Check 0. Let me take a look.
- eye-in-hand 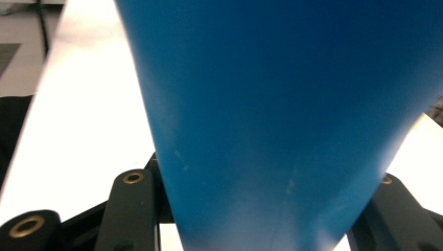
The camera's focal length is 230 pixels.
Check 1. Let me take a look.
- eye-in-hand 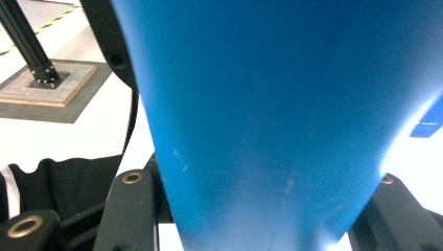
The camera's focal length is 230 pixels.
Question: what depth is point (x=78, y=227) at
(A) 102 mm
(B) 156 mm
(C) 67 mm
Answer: C

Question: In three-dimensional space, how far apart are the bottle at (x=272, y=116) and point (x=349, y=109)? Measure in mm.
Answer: 14 mm

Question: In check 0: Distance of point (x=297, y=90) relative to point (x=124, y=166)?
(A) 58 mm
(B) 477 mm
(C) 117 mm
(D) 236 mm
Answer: D

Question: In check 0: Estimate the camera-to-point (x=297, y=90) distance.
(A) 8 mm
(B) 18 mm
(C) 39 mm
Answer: C

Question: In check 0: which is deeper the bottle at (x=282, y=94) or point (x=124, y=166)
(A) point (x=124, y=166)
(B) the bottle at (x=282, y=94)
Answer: A

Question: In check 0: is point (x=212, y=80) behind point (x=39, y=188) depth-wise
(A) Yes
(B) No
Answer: B

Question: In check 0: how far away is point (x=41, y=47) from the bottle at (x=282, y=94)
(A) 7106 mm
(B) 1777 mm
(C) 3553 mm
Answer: B

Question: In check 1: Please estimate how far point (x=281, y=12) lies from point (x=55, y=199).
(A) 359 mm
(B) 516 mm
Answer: A

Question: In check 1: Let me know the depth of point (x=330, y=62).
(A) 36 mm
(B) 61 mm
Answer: A

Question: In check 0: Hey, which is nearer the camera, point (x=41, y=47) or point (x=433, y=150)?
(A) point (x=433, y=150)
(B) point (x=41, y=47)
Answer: A

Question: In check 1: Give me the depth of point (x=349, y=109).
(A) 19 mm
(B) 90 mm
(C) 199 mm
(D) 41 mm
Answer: D

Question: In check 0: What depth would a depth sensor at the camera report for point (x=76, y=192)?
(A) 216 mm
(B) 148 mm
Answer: A

